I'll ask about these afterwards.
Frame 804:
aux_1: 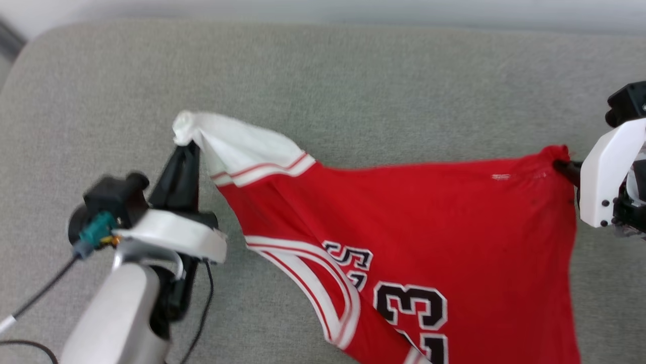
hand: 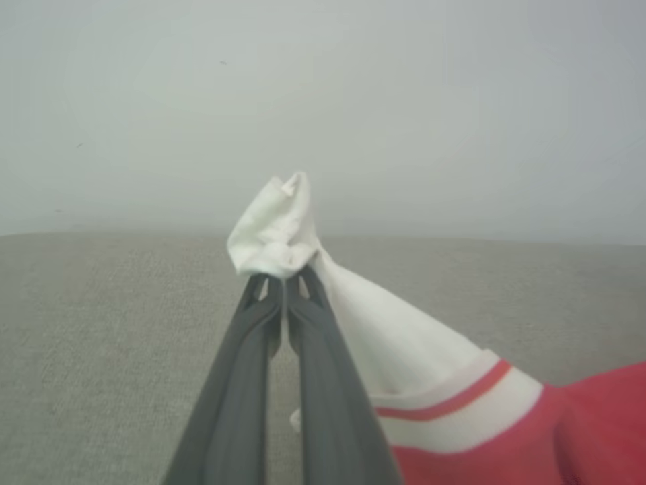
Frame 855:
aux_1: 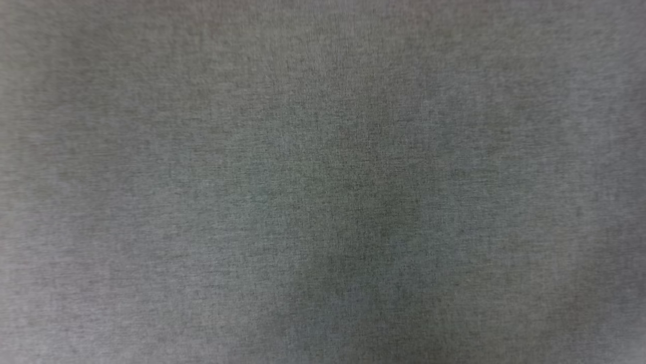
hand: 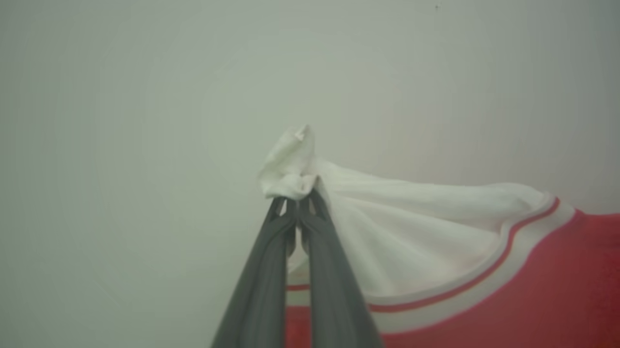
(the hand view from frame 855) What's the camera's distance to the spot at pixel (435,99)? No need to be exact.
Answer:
Roughly 0.33 metres.
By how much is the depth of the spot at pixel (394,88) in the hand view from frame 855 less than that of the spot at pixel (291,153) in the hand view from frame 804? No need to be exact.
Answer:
0.17 metres.
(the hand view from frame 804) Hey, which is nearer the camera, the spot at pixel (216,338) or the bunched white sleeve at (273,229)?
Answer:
The bunched white sleeve at (273,229).
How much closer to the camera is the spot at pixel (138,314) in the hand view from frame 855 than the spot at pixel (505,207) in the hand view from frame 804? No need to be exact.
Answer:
0.37 metres.
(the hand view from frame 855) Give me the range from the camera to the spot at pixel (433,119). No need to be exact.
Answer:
Roughly 0.34 metres.
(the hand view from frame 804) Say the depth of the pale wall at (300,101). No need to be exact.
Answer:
Roughly 0.45 metres.
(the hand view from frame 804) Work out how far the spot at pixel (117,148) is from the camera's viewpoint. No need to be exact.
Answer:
Roughly 0.45 metres.
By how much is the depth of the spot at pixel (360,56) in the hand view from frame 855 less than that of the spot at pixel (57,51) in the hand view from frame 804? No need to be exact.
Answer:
0.06 metres.
